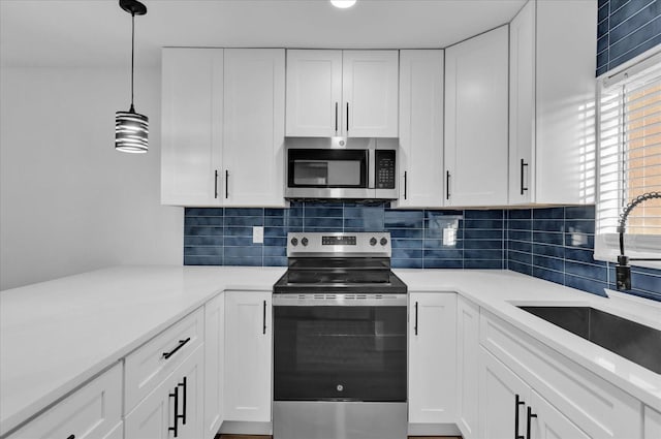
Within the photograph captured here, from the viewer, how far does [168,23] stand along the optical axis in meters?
2.03

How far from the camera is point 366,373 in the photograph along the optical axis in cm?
199

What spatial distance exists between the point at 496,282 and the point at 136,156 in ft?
8.42

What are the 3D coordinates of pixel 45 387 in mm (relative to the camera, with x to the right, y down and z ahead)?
(-598, 354, 770)

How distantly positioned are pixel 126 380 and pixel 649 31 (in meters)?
2.30

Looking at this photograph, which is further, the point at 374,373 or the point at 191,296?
the point at 374,373

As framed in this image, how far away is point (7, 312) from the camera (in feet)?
4.43

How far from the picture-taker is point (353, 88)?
233 centimetres

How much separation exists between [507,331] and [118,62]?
289 centimetres

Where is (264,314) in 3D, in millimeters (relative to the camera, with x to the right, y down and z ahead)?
(-363, 526, 2029)

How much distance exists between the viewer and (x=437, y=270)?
260 cm

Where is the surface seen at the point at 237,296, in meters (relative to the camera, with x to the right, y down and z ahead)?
(-0.52, 0.43, 2.04)

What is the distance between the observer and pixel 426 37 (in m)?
2.20

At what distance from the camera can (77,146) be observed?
8.75ft

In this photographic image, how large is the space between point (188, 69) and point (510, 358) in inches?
93.3

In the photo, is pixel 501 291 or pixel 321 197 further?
pixel 321 197

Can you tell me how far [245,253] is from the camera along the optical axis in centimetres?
265

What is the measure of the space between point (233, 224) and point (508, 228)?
77.4 inches

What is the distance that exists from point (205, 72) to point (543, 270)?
7.91 ft

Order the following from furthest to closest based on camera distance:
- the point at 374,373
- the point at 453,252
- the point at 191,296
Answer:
the point at 453,252, the point at 374,373, the point at 191,296

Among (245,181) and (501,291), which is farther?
(245,181)

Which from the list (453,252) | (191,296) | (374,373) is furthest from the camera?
(453,252)

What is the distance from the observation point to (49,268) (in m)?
2.68
